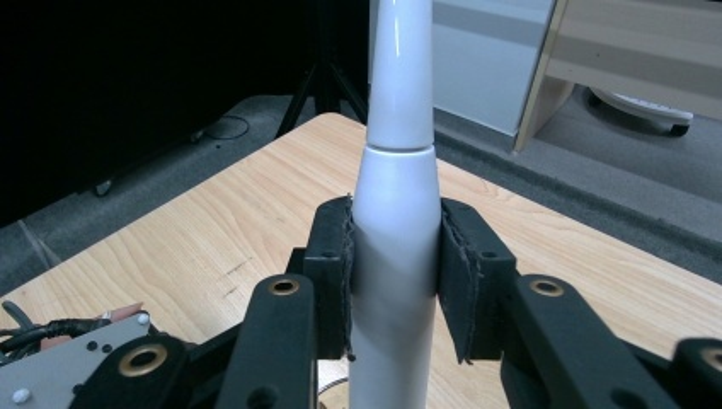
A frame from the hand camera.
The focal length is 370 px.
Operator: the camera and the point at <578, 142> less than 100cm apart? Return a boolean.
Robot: false
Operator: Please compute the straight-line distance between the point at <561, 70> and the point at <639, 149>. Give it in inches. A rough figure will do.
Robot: 21in
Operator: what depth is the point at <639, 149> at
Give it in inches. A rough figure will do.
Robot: 56in
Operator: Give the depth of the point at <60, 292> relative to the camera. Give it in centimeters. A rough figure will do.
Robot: 36cm
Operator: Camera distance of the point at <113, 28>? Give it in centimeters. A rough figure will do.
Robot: 115cm
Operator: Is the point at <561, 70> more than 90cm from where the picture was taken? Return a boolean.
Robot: true
